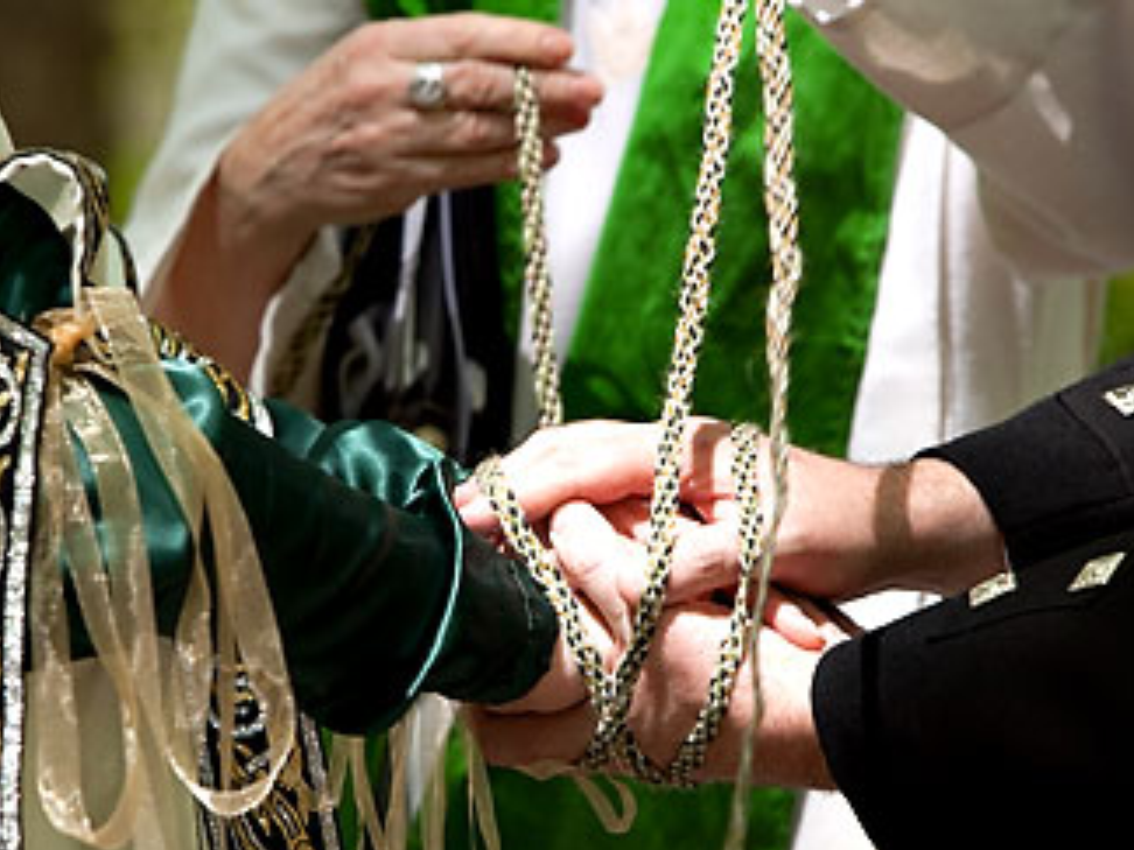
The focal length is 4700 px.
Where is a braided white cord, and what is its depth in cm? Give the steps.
Position in the image: (537, 250)
Edges: (523, 68), (547, 425)
Size in pixels = sqrt((547 - 523)**2 + (425 - 68)**2) = 358 px
Real size ~ 18.2 cm
Depth = focal length * real size / size in pixels = 4700 * 18.2 / 358 = 238.9 cm
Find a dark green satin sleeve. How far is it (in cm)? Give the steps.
Position in the image: (355, 561)
Edges: (110, 393), (530, 687)
Size in pixels = sqrt((530 - 110)**2 + (687 - 393)**2) = 513 px
Real size ~ 21.9 cm
Depth = focal length * real size / size in pixels = 4700 * 21.9 / 513 = 200.6 cm
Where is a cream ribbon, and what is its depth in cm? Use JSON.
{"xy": [127, 617], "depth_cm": 189.2}
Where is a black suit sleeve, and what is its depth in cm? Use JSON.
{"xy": [1114, 445], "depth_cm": 227.8}
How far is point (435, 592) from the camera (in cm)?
202.1
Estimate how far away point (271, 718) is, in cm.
192.8
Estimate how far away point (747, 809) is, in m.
2.359
